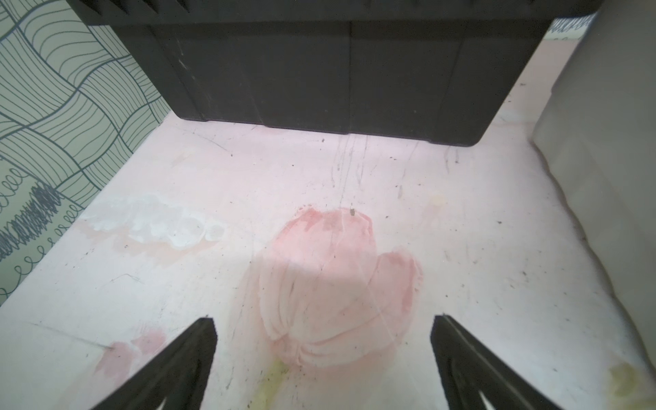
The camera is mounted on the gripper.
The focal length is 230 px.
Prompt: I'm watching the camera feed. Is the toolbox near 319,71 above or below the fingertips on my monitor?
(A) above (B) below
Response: (A)

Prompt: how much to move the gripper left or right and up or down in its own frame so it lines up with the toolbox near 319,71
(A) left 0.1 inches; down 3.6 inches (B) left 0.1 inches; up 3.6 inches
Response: (B)

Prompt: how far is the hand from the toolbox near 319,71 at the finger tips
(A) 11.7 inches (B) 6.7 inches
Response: (B)

